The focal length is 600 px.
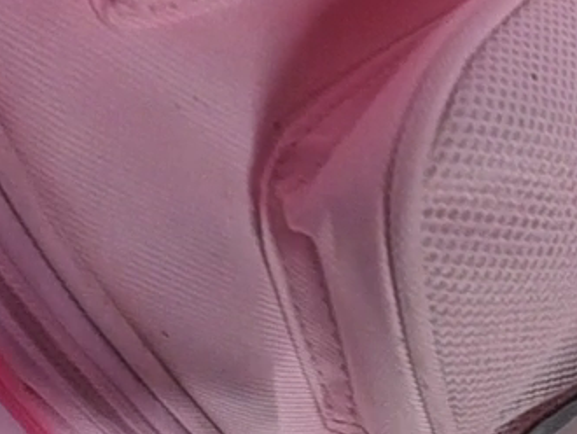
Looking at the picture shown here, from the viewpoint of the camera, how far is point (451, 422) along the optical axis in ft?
0.354

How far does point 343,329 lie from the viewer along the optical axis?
0.106 meters

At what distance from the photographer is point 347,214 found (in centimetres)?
9.7

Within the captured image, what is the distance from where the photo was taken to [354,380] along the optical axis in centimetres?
11.1

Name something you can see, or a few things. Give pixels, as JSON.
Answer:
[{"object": "mesh pocket", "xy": [572, 182]}]

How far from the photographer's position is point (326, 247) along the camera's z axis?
101mm

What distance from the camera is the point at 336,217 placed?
9.8 cm
